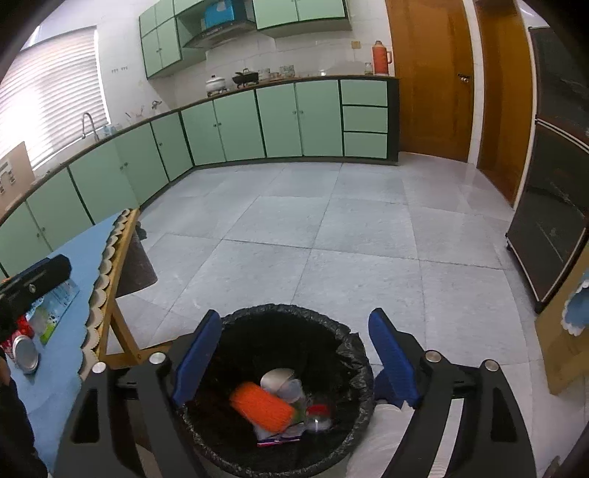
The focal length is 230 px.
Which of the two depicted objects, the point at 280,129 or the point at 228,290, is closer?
the point at 228,290

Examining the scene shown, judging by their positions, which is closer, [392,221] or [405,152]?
[392,221]

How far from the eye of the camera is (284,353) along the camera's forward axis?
43.8cm

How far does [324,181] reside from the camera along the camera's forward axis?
152.1cm

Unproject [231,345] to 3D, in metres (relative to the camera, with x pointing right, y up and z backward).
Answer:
(-0.127, -0.190, -0.417)

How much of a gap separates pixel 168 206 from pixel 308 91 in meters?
1.432

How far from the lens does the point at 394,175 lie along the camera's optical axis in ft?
4.982

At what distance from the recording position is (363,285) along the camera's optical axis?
80.7 centimetres

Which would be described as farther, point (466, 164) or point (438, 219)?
point (466, 164)

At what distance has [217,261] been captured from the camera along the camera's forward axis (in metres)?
1.002

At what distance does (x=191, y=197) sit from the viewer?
1644 mm

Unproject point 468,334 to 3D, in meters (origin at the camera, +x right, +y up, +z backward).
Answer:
(0.590, -0.285, -0.565)

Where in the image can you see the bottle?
(317, 416)

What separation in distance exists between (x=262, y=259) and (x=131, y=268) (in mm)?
568

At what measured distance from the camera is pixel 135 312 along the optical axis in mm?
805

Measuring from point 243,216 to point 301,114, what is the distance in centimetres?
101.6

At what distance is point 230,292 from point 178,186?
1.621 m

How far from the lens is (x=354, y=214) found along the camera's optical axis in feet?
3.827
